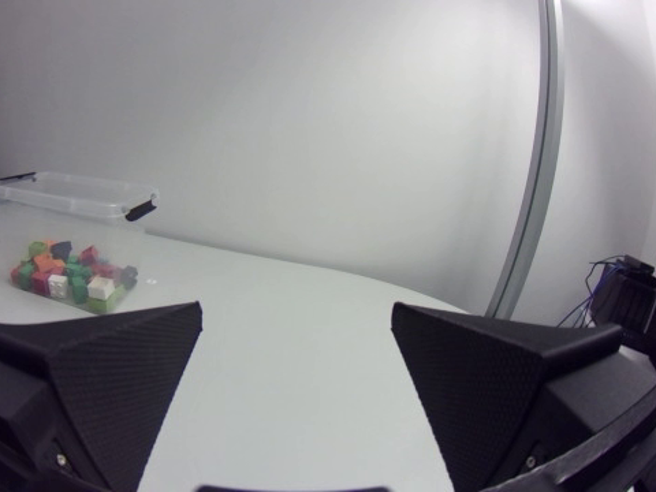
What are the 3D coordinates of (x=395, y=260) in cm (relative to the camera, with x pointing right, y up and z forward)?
(19.0, -4.1, 85.8)

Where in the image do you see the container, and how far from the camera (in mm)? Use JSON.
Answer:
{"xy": [74, 205], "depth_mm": 293}

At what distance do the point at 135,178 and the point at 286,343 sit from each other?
0.621 meters

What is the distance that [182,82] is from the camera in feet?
2.145

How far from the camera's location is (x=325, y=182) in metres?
0.774

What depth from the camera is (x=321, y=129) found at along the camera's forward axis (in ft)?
2.404

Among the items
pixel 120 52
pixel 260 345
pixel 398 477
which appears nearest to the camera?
pixel 398 477

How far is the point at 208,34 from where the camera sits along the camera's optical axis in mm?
621

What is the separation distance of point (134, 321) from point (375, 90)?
31.06 inches

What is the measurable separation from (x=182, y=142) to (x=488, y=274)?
980mm

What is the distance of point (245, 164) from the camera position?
2.426 feet

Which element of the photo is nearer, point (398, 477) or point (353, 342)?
point (398, 477)

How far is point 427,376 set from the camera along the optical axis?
0.293ft

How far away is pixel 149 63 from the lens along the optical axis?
0.622 meters

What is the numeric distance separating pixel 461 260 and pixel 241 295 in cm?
65.0

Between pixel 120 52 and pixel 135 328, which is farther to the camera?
pixel 120 52

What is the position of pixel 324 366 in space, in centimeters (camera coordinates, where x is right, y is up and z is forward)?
(-0.3, -17.1, 41.7)

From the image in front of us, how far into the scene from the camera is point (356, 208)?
803mm
